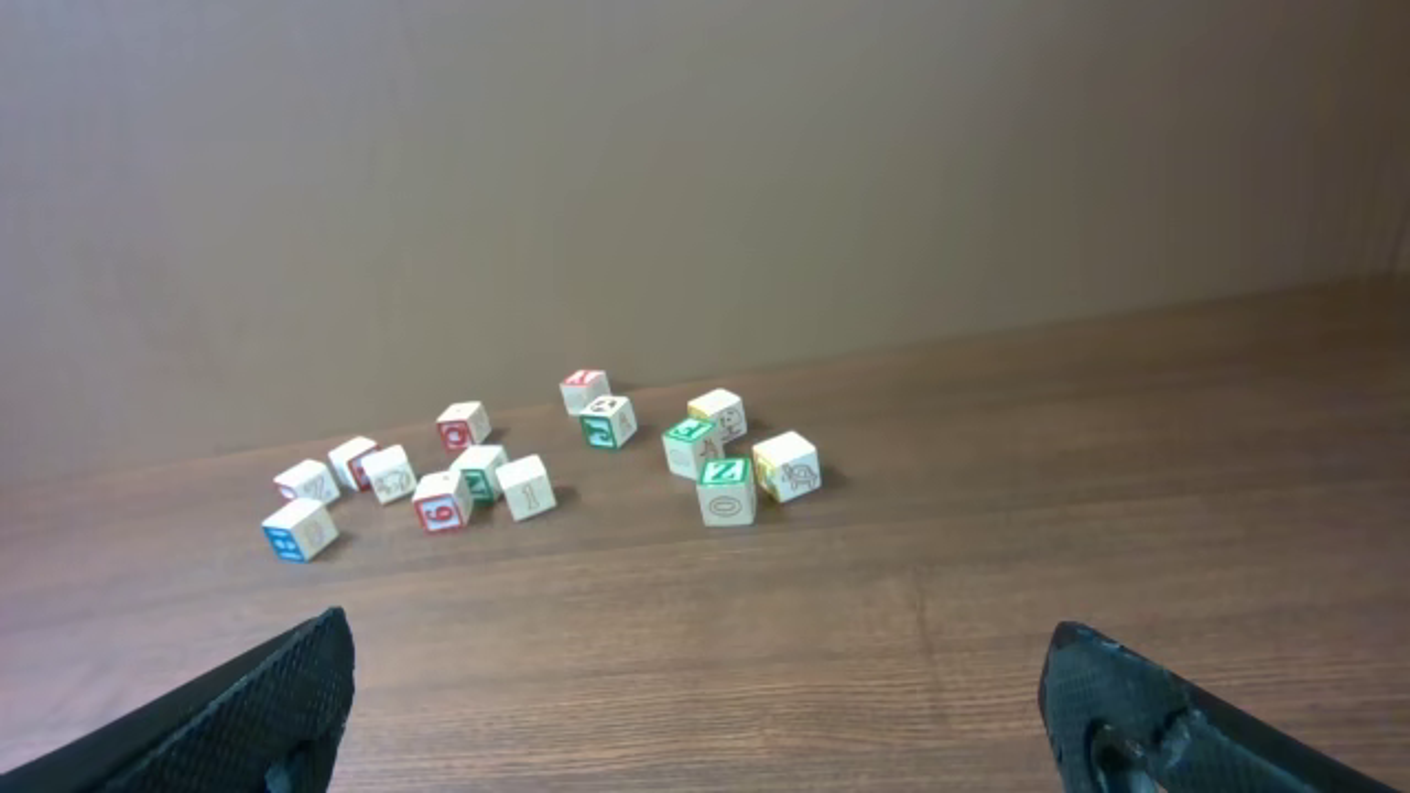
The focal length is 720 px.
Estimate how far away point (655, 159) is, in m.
0.559
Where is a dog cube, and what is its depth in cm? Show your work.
Pixel: (300, 529)
Edge pixels: (287, 505), (313, 556)
Apparent size = sqrt((313 - 287)**2 + (556 - 505)**2) = 57 px
Physical size ~ 4.0 cm
Depth = focal length * physical size / apparent size = 720 * 4.0 / 57 = 50.5 cm
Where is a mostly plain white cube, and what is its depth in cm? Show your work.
Pixel: (525, 483)
Edge pixels: (517, 460), (535, 514)
Apparent size = sqrt((535 - 517)**2 + (514 - 460)**2) = 57 px
Physical size ~ 3.9 cm
Depth = focal length * physical size / apparent size = 720 * 3.9 / 57 = 49.3 cm
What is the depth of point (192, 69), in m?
0.541
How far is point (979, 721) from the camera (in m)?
0.285
